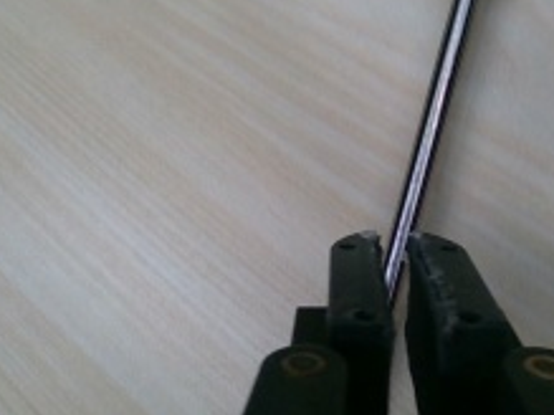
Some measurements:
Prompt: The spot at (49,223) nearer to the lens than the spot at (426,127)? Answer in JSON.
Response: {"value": false}

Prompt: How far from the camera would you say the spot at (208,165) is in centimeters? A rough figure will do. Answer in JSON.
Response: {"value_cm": 16}

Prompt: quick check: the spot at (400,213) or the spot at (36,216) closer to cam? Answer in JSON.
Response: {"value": "spot at (400,213)"}

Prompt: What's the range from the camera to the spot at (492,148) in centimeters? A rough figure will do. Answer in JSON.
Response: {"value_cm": 14}

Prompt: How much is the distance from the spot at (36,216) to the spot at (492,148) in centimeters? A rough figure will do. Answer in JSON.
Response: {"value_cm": 13}

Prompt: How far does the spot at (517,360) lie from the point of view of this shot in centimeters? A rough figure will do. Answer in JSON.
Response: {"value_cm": 6}

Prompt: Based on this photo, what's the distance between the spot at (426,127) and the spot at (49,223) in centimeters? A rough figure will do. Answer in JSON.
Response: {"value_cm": 11}

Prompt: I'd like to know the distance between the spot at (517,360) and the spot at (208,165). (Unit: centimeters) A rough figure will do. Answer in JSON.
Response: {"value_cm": 11}

